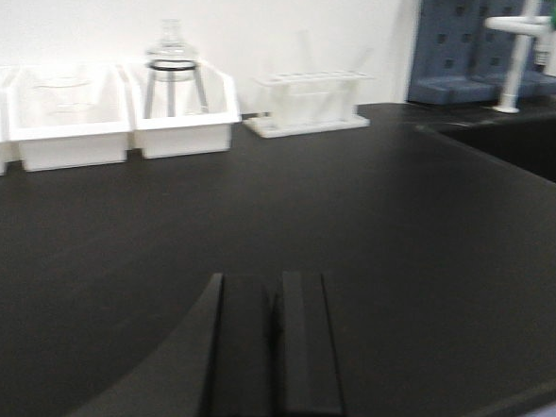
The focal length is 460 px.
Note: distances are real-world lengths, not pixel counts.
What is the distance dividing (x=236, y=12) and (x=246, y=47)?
2.65 inches

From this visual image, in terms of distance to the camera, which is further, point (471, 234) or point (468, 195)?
point (468, 195)

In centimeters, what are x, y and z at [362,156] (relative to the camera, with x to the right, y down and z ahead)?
(13.4, -8.4, 74.6)

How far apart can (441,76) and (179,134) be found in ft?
2.211

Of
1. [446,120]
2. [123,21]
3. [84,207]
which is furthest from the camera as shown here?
[446,120]

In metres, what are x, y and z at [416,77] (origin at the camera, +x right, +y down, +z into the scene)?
(0.312, -0.295, 1.048)

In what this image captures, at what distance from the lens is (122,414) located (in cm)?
6.7

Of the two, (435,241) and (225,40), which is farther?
(225,40)

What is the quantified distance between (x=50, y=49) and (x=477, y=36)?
2.945 ft

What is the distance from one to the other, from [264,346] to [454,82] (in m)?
1.081

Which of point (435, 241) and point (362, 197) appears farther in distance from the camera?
point (362, 197)

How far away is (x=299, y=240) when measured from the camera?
0.502 m

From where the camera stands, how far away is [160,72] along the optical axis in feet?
2.305

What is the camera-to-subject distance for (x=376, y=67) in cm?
103.8

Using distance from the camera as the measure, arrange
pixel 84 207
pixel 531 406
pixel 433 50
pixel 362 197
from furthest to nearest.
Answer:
pixel 433 50 > pixel 362 197 > pixel 84 207 > pixel 531 406

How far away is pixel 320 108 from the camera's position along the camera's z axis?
2.833 ft

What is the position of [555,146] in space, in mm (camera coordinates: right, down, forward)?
(612, -137, 1043)

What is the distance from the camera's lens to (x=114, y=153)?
677mm

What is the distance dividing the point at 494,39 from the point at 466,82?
0.142 meters

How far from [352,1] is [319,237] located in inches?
25.25

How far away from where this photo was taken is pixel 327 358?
8.8 centimetres

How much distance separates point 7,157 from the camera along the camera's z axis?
0.649 m

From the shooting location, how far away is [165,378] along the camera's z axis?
0.077 meters
